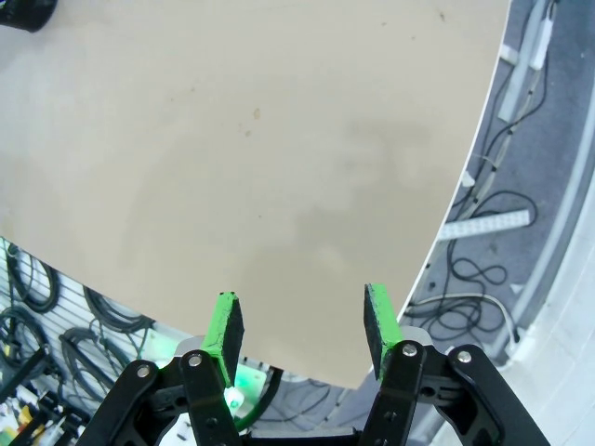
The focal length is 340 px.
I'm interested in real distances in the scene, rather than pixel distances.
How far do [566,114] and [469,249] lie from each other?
75.4 centimetres

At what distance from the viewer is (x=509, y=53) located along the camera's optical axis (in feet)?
3.40

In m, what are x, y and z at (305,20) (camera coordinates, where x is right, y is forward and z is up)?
(0.008, 0.304, 0.216)

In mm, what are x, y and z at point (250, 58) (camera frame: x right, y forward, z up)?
(-50, 320, 179)

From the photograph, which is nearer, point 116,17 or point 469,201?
point 116,17

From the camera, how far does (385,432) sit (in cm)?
6.9

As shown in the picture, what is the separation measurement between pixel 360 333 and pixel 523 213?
3.921 feet

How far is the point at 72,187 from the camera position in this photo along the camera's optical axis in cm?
37.7

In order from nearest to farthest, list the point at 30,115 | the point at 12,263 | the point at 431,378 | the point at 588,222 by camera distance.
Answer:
the point at 431,378 → the point at 30,115 → the point at 12,263 → the point at 588,222

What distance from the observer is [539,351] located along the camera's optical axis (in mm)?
1082

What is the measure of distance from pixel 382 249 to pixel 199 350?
0.932ft

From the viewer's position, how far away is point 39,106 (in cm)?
35.4

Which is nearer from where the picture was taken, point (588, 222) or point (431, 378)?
point (431, 378)

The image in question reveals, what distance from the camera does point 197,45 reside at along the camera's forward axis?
12.60 inches

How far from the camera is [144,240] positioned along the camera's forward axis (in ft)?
1.26

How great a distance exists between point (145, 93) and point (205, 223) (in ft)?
0.55

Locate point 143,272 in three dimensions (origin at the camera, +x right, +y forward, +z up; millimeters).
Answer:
(-196, 396, -55)

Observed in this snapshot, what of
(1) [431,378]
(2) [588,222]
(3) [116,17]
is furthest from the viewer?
(2) [588,222]

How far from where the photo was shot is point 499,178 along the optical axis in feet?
3.84

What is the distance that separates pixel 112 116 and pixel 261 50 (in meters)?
0.20

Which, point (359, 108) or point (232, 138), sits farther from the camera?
point (232, 138)

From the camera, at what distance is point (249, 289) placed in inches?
15.15

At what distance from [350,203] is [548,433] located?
46.11 inches
